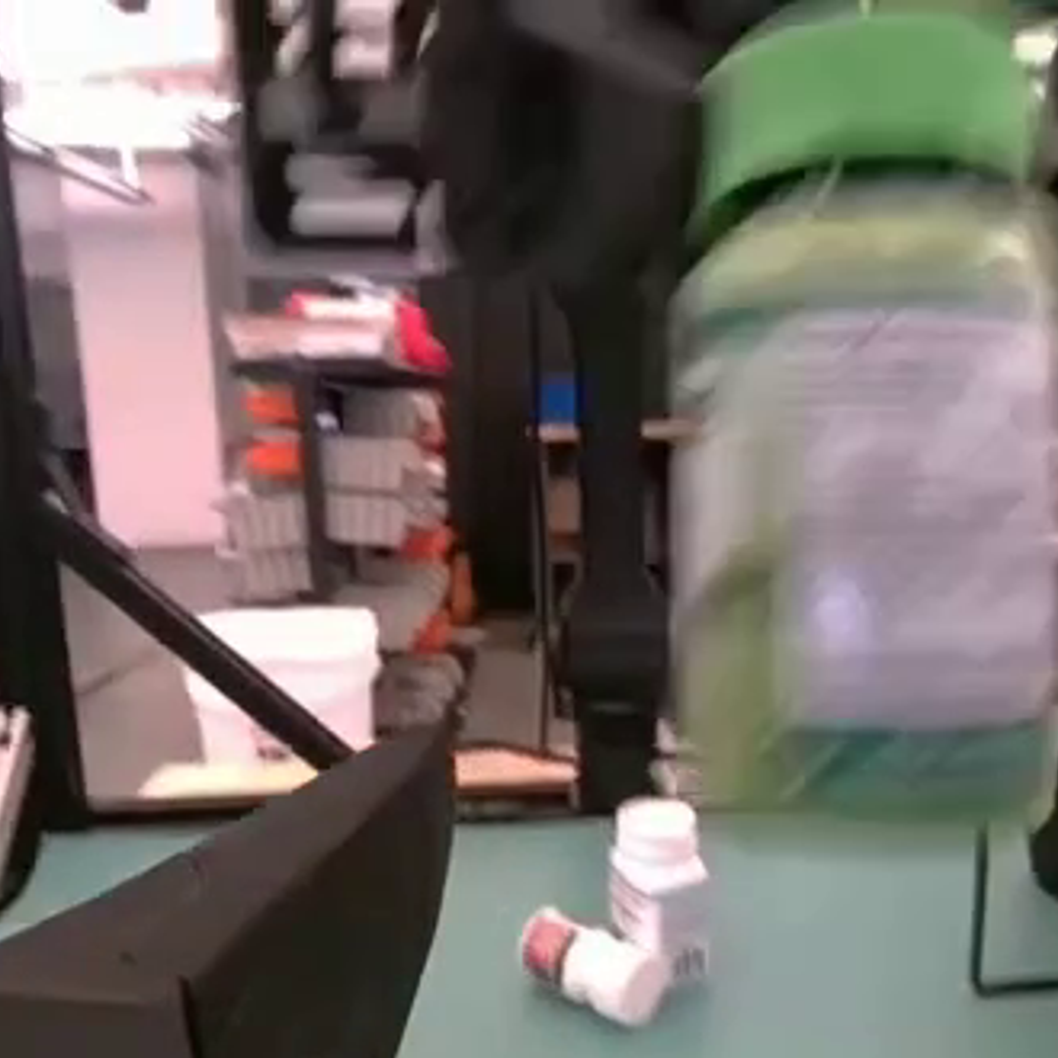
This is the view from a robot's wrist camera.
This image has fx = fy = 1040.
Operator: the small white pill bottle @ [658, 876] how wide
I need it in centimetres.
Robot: roughly 4.7 cm
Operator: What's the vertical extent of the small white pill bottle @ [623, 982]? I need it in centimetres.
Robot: roughly 3.0 cm
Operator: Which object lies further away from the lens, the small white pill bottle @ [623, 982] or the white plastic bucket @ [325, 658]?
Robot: the white plastic bucket
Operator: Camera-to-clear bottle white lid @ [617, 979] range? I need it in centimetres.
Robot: roughly 47.1 cm
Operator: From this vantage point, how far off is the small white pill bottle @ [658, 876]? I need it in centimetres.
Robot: roughly 49.3 cm
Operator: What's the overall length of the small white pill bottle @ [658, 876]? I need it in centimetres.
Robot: roughly 7.2 cm
